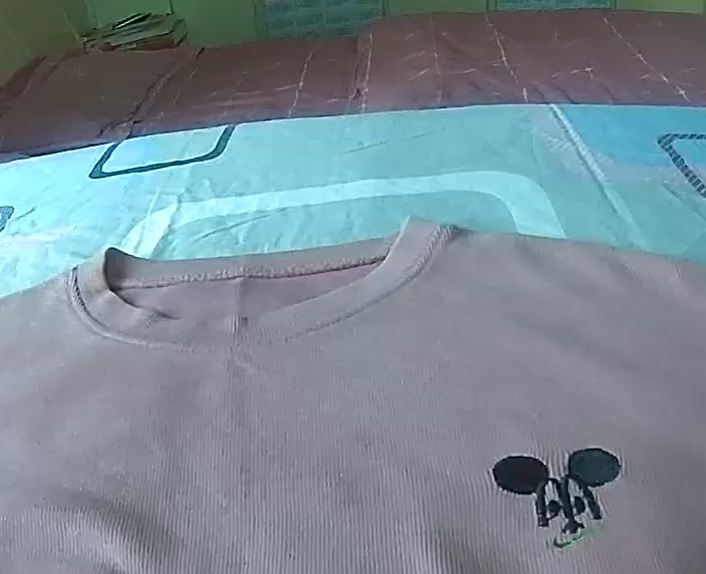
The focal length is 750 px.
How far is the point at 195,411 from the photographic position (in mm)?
306

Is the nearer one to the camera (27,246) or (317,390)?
(317,390)

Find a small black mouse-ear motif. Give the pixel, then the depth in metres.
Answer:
(561,498), 0.244 metres

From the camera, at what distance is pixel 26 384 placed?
1.109 ft

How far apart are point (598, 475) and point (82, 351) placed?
0.247 meters

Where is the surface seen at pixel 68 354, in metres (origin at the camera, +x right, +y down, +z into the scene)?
(-0.142, 0.028, 0.353)

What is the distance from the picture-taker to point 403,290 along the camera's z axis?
1.185ft

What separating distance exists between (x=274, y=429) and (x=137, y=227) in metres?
0.224

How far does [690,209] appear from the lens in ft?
1.375

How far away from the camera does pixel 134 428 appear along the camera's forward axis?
302mm

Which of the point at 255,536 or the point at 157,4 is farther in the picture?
the point at 157,4

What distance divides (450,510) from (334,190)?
26.7 centimetres

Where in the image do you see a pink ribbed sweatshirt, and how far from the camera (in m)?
(322,469), 0.271 m

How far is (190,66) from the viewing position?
1.837 m

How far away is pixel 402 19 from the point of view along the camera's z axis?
6.053 ft

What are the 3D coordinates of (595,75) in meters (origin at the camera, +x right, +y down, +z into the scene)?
(0.447, -0.424, 1.360)

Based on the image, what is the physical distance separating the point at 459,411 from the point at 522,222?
0.542 ft

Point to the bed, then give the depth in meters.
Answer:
(683,189), 0.441 meters

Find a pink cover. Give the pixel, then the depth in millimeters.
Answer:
(433, 58), 1491 millimeters

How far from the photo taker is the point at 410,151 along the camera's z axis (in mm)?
508

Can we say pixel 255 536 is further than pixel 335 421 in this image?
No
